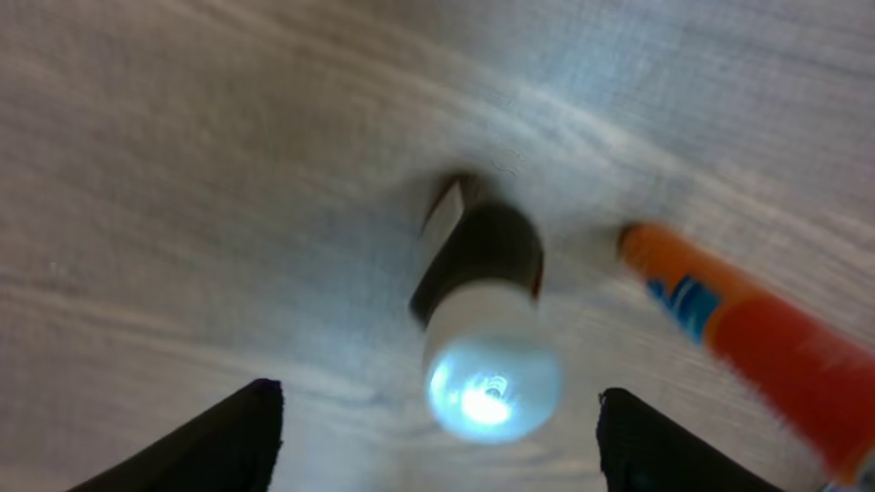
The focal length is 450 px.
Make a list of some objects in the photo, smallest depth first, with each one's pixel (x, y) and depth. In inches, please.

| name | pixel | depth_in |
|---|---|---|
| dark bottle with white cap | [491, 373] | 3.5 |
| orange tube | [819, 380] | 3.8 |

